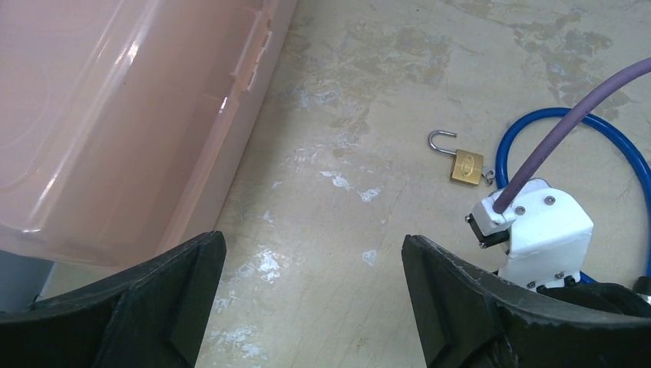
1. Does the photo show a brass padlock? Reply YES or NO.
YES
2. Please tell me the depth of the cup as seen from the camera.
The camera can't see the cup from here.
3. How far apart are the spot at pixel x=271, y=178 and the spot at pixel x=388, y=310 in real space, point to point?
Approximately 195 millimeters.
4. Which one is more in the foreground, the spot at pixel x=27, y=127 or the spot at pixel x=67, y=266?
Closer: the spot at pixel x=27, y=127
